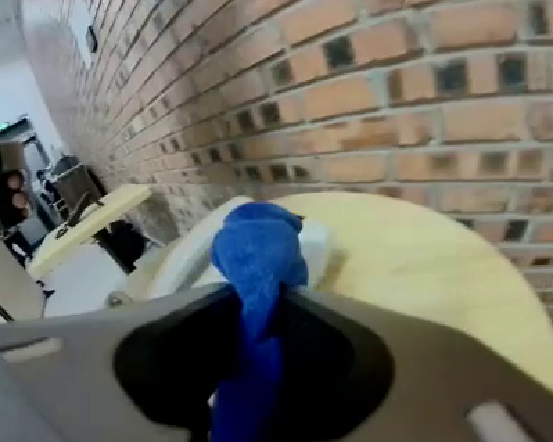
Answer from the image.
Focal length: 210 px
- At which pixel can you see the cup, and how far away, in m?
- I don't see the cup anywhere in the frame.
